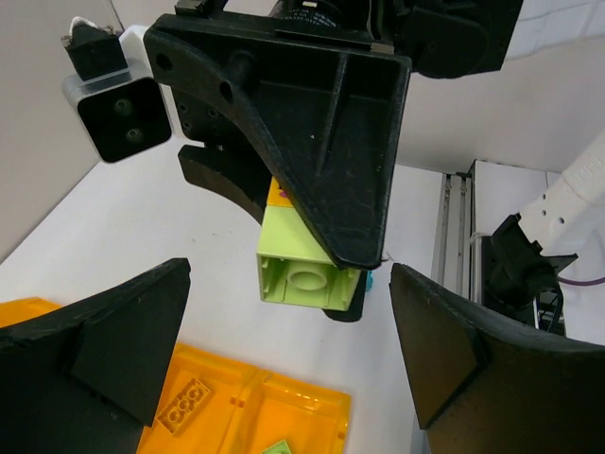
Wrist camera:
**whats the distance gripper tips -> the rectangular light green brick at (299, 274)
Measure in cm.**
Around 1.9cm to the rectangular light green brick at (299, 274).

